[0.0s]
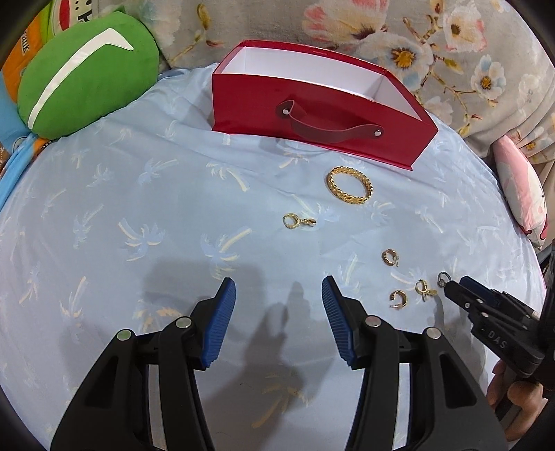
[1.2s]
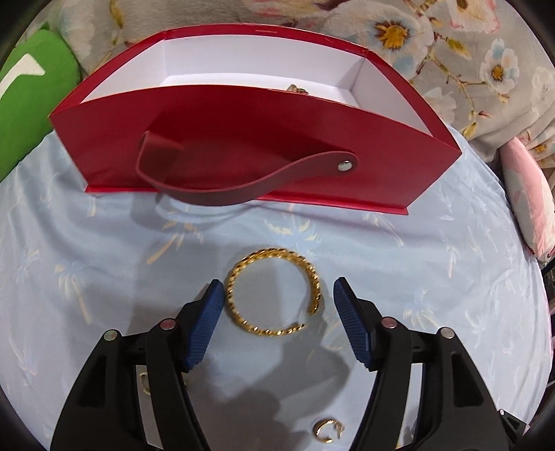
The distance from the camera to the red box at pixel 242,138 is twelve centimetres.
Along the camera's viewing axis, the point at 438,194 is twenty-four centimetres out.
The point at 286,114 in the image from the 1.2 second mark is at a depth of ten centimetres.
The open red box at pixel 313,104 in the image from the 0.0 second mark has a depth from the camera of twenty-three centimetres.
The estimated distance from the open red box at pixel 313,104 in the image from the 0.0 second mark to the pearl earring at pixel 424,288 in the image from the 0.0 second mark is twenty-five centimetres.
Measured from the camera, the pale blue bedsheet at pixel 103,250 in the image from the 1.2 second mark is twelve centimetres away.
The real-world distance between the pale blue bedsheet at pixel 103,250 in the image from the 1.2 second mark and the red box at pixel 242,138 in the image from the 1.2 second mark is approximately thirteen centimetres.
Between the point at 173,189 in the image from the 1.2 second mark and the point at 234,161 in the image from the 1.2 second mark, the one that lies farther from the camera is the point at 234,161 in the image from the 1.2 second mark.
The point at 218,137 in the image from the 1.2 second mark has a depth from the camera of twelve centimetres.
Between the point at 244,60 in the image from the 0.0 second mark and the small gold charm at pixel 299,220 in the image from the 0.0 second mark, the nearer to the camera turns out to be the small gold charm at pixel 299,220 in the image from the 0.0 second mark.
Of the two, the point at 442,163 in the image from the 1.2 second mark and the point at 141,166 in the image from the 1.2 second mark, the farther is the point at 442,163 in the image from the 1.2 second mark.
